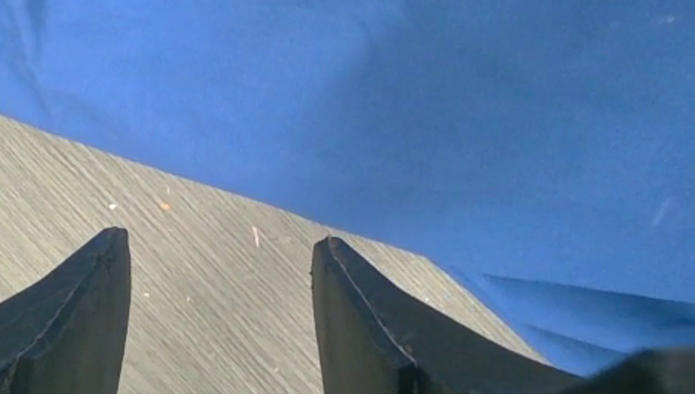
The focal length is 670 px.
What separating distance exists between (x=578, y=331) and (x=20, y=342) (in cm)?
24.4

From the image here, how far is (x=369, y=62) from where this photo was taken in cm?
23.8

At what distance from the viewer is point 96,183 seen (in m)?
0.32

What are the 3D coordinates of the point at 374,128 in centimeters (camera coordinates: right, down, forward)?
(0.9, -2.5, 25.0)

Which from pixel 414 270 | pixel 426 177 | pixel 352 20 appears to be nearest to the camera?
pixel 352 20

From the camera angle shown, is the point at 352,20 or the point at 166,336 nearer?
the point at 352,20

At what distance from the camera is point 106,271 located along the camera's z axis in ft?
0.37

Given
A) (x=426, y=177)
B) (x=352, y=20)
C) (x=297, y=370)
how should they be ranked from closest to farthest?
(x=352, y=20)
(x=426, y=177)
(x=297, y=370)

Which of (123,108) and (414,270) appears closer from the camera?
(123,108)

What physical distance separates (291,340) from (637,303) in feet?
0.49

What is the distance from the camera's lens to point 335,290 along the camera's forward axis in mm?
114

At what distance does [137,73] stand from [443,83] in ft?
0.39

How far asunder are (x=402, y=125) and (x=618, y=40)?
0.240 feet

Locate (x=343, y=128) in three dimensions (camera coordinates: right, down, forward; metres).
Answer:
(-0.002, -0.026, 0.252)

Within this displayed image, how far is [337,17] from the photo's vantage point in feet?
0.76

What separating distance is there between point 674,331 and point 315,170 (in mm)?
150

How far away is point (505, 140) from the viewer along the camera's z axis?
0.790 ft

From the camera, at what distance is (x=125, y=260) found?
0.471ft

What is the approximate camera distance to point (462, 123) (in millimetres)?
242

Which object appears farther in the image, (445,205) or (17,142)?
(17,142)

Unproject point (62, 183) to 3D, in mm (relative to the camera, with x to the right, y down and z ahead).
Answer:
(-148, -6, 327)

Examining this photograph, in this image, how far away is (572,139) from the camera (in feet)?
0.77

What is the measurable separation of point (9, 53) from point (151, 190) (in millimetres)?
93
